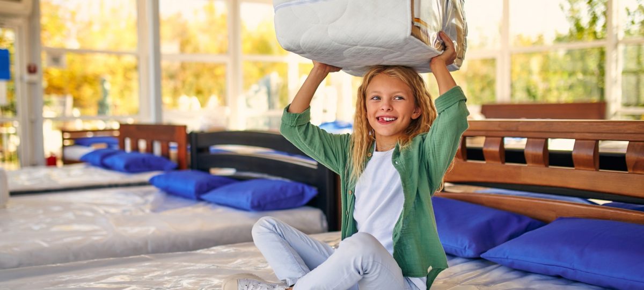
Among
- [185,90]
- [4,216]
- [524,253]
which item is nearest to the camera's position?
[524,253]

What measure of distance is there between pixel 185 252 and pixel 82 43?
539 centimetres

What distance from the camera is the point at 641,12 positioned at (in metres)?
5.79

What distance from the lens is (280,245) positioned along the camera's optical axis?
1452mm

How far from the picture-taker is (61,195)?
10.6 ft

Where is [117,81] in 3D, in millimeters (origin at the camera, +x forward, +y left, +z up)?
(6957, 2578, 803)

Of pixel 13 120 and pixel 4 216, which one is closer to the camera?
pixel 4 216

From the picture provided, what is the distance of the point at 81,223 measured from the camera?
2.39m

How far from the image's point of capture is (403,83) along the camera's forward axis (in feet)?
4.80

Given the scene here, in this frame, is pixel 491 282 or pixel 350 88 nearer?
pixel 491 282

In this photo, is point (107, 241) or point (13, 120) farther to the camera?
point (13, 120)

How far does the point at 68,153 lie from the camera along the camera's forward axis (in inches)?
232

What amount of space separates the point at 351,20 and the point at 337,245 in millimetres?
969

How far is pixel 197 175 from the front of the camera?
10.0 feet

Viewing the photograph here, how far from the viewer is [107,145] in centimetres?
602

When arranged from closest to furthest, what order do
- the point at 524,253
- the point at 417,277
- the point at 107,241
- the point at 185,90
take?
the point at 417,277 → the point at 524,253 → the point at 107,241 → the point at 185,90

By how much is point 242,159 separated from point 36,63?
14.1ft

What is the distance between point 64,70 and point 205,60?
1765mm

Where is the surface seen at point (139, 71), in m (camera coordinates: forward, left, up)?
(7.09, 2.35, 0.94)

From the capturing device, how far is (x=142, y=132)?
4.51 meters

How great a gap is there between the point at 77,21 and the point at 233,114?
7.63 ft

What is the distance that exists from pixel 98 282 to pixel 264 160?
1438 millimetres

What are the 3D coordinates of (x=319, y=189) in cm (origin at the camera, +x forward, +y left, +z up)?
(263, 1, -21)
